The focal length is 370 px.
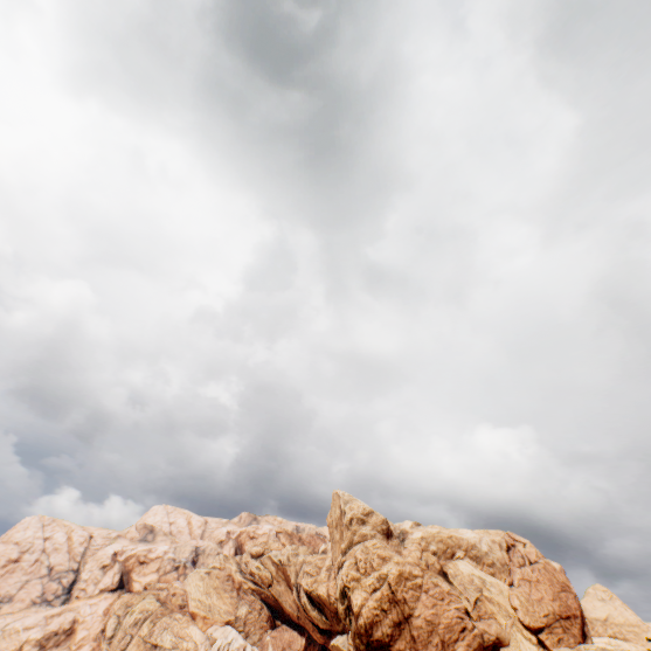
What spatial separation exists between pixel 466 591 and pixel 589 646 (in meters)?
17.3

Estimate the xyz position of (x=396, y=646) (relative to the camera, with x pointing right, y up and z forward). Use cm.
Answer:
(1060, -5029, 5336)

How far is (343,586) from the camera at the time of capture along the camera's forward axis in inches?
2423

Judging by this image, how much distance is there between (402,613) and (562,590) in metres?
29.8

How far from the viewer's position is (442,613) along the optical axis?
55.3 m

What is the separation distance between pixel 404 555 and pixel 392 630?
14355mm

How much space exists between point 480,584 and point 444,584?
9.48 meters

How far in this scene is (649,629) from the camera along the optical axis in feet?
219

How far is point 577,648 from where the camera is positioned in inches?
1923

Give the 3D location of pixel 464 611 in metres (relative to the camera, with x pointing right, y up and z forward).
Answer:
(21.72, -47.06, 56.56)

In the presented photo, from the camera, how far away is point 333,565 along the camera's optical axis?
73938 mm

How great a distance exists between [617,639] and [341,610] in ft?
167

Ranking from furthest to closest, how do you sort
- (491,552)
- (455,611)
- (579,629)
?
(491,552), (579,629), (455,611)

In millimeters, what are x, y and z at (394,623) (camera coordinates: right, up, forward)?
(10444, -47687, 54630)

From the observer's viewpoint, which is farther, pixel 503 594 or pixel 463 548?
pixel 463 548

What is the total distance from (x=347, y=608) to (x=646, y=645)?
5310 centimetres

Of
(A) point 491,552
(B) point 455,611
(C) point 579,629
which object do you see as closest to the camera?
(B) point 455,611

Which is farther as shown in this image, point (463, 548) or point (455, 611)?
point (463, 548)

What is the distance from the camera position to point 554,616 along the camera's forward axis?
2343 inches

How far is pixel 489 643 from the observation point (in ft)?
178

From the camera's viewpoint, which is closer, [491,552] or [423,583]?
[423,583]

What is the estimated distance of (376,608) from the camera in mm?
55669

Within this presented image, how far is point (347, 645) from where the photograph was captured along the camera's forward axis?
229 feet
